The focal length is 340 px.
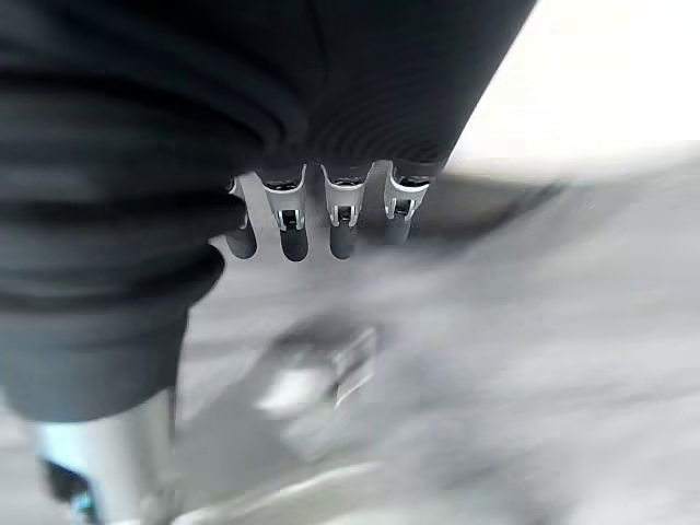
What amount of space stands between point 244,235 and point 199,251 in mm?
119

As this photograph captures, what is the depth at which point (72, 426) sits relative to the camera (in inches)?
3.41

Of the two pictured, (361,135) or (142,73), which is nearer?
(142,73)

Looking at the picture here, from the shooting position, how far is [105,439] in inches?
4.29

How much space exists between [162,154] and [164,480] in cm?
14.1

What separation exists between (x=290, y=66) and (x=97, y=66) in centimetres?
3.5

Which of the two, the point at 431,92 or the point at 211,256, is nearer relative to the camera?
the point at 211,256

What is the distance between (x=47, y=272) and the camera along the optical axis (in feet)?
0.21

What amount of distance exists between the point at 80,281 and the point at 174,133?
34 millimetres

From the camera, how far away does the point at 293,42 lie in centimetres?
6.9

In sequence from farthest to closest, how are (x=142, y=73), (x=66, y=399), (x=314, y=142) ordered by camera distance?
(x=314, y=142) → (x=66, y=399) → (x=142, y=73)

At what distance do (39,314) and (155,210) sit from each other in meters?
0.03

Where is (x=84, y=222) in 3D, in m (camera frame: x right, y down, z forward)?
(-0.045, -0.010, 0.062)

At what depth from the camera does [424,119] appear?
129mm

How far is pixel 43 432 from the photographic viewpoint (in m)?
0.09

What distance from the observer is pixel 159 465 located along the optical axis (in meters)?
0.14

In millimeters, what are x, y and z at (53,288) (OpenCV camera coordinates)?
(-54, 2, 66)

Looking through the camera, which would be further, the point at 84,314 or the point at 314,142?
the point at 314,142

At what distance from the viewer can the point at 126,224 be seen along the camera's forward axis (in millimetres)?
66

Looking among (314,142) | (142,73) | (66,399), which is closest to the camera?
(142,73)

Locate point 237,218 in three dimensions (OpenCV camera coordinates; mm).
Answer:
(-24, -15, 86)

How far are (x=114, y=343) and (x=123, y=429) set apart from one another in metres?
0.06

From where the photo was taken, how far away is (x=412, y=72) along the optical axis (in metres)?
0.10
